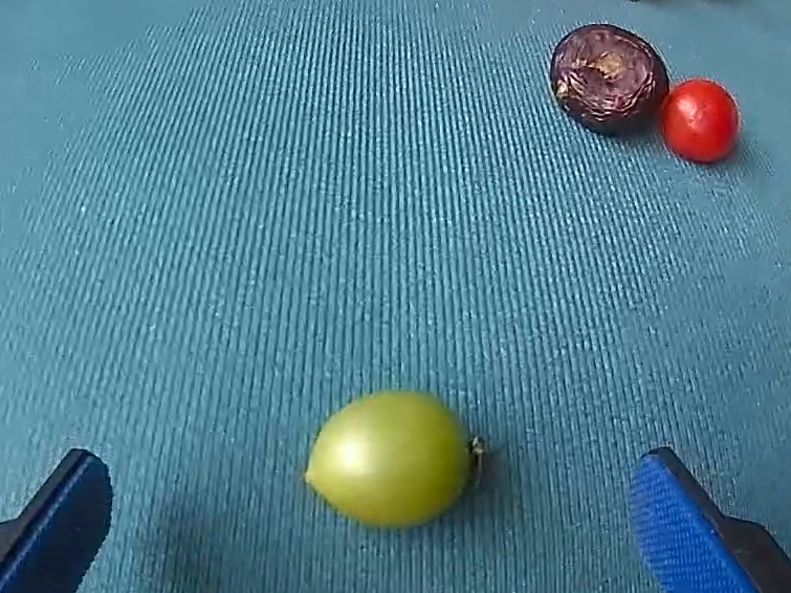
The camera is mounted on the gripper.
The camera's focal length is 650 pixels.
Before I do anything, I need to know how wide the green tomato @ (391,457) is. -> About 2.9 cm across.
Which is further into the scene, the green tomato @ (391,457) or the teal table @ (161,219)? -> The teal table.
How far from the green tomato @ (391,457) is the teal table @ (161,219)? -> approx 9.8 cm
